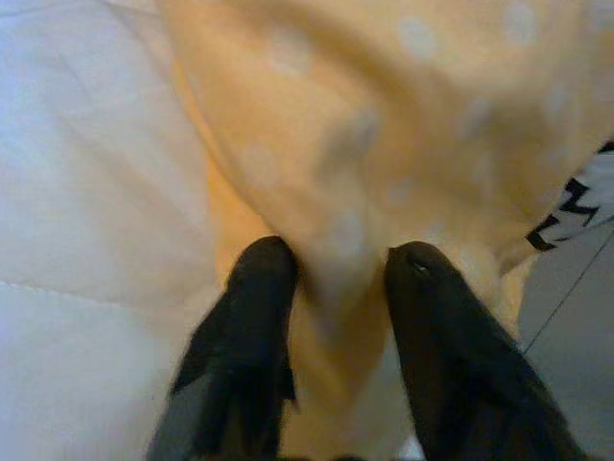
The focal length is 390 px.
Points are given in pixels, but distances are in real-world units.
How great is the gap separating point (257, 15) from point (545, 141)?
8.8cm

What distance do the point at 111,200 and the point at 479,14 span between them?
5.01 inches

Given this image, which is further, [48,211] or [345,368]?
[48,211]

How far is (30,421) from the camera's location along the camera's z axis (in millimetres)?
120

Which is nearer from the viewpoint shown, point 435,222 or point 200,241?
point 435,222

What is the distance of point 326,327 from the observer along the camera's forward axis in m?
0.095

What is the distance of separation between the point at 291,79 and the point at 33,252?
110 mm

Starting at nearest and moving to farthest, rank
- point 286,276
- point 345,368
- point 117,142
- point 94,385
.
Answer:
point 286,276 → point 345,368 → point 94,385 → point 117,142

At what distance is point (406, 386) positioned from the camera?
8.0cm

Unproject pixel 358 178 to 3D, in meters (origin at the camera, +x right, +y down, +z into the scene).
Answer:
(0.010, -0.011, 0.084)

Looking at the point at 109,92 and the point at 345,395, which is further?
the point at 109,92

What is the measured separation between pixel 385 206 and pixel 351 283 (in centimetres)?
2.1

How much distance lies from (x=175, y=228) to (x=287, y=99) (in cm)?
8.6

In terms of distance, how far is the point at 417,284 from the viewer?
7.6cm

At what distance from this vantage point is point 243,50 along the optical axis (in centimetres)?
7.6

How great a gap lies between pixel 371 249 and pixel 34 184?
0.123 metres

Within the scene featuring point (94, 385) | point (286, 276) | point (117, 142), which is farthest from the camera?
point (117, 142)

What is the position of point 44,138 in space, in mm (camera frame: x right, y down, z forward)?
(-98, -34, 144)

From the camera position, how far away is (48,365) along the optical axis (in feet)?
0.405

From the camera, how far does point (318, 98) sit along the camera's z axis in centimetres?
7.6

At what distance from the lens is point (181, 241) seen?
14.4 centimetres

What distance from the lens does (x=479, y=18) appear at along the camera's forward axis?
3.28 inches

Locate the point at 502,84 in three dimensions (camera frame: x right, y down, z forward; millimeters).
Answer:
(43, -33, 88)
